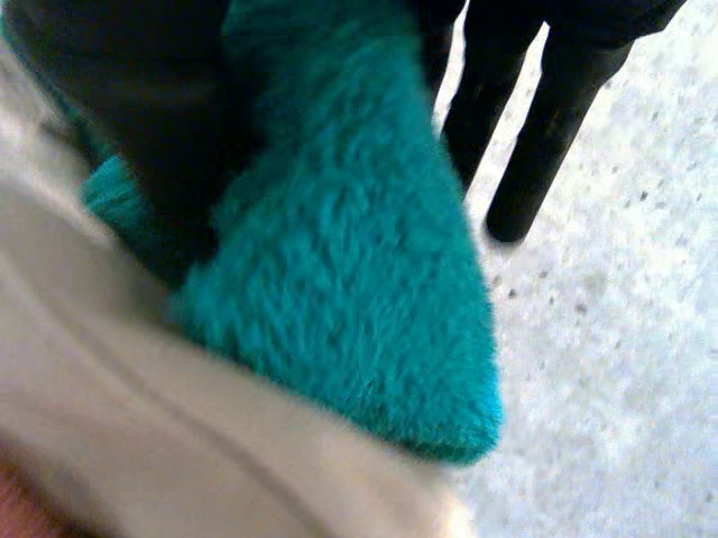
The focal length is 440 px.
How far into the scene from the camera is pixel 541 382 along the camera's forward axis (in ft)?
1.557

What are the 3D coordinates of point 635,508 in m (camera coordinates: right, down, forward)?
(0.291, 0.252, 0.454)

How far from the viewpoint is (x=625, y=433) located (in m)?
0.461

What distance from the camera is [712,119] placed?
0.480 m

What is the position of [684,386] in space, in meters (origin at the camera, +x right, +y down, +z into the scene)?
(0.346, 0.127, 0.460)

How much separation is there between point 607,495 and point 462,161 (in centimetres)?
47.9

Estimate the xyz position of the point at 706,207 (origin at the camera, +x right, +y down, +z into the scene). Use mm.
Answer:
(380, -62, 474)

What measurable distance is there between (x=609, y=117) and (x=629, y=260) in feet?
0.534

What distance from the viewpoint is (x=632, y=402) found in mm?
463

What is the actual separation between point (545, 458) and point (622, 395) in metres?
0.106

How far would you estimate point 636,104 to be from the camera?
490mm

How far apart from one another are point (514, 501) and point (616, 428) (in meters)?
0.133

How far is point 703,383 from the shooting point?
45.8 cm

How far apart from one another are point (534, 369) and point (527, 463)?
0.100 metres

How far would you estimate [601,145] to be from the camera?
490 mm

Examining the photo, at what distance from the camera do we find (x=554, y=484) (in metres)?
0.464

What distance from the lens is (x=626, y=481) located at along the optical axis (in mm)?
457

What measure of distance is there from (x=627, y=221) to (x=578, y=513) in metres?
0.317
